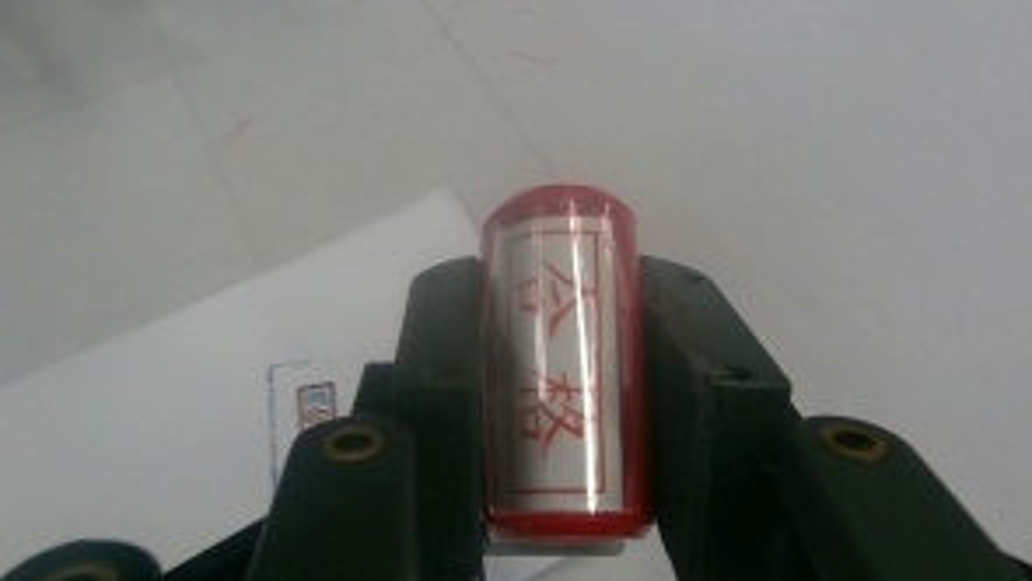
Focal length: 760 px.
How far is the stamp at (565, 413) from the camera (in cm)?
9.3
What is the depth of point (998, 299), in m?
0.207
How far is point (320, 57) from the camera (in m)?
0.266
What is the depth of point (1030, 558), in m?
0.172
